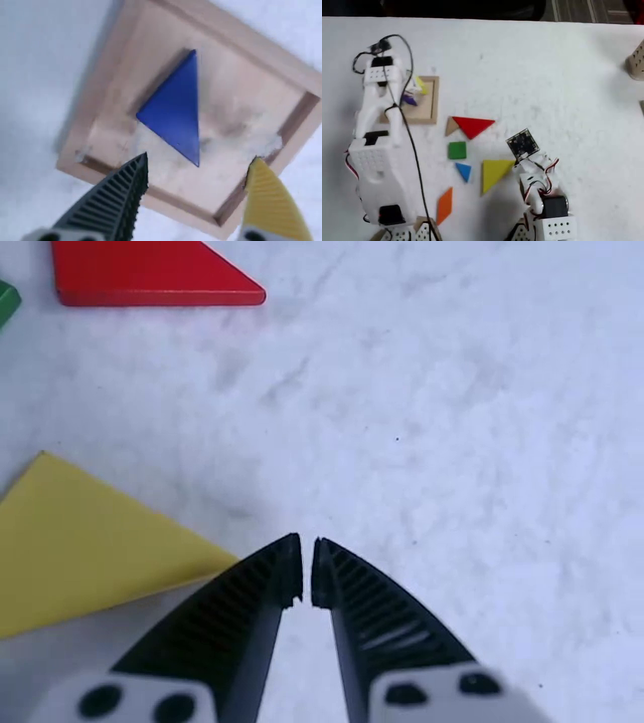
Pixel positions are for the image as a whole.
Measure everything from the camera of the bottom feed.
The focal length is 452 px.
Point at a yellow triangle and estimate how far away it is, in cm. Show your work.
Pixel: (80, 538)
Edge pixels: (81, 469), (120, 603)
Apparent span = √((120 − 81)² + (603 − 469)²) = 140 px
Actual span ≈ 4.1 cm
Depth = focal length × actual span / apparent span = 452 × 4.1 / 140 = 13.2 cm
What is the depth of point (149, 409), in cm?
15.1
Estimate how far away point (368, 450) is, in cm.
17.2
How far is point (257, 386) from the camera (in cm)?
16.4
